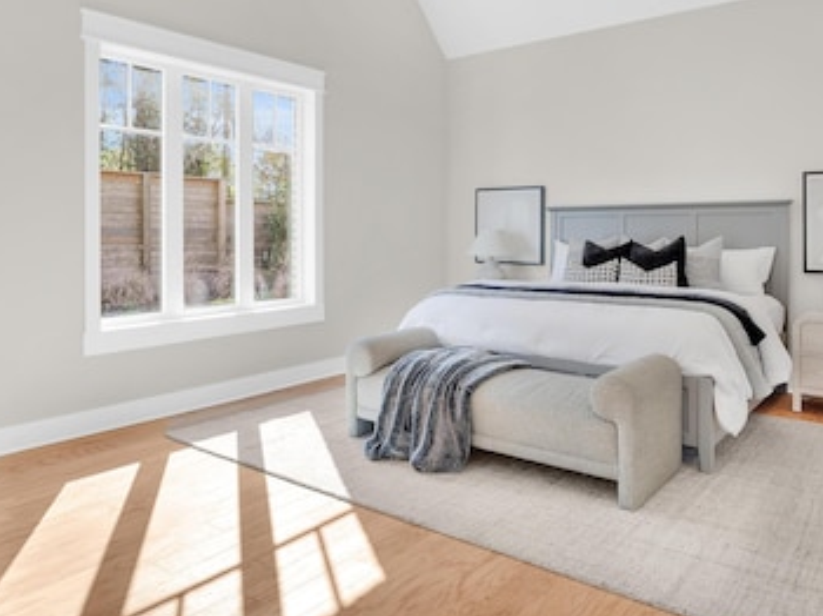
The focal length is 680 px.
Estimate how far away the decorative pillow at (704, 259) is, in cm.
456.6
